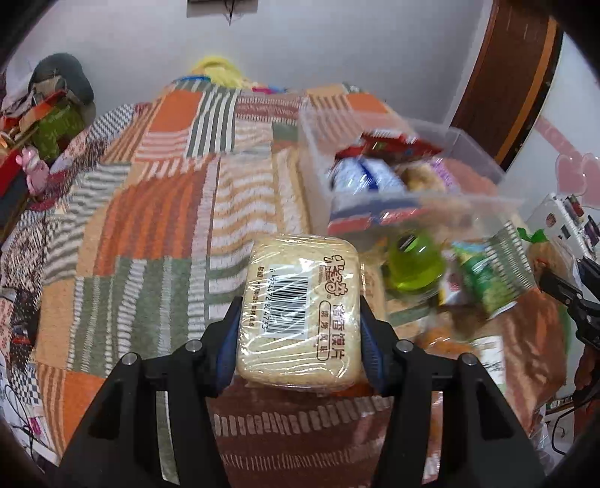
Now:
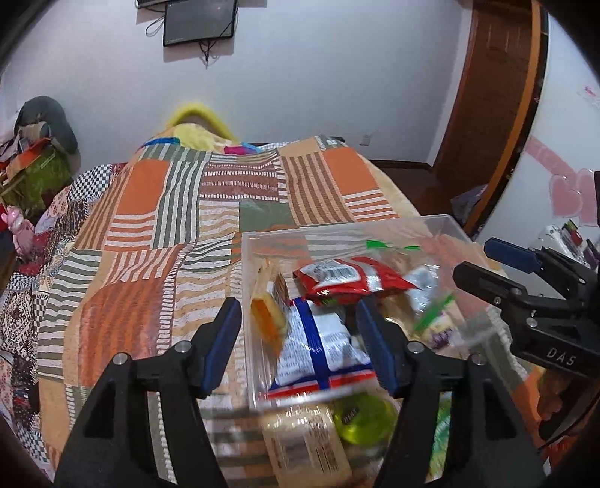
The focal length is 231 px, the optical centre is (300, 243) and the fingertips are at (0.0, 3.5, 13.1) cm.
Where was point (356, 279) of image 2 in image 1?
[397, 135]
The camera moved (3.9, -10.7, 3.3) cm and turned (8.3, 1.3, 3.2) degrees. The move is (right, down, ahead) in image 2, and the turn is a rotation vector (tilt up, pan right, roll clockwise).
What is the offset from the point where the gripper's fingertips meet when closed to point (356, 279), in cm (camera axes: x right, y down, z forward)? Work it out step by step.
In image 1: (397, 135)
Lens distortion: too large to triangulate
Depth ≈ 17.1 cm
Right of the camera = (x − centre x) × depth / focal length = (356 − 300) × 17.1 / 231 = 4.1 cm
Down from the camera = (y − centre y) × depth / focal length = (279 − 243) × 17.1 / 231 = 2.7 cm
Offset = (right, down, depth) − fingertips = (4.1, 2.7, 17.1) − (0.0, 3.5, 13.1) = (4.1, -0.8, 4.0) cm
Would closing now pinch that exact spot? no
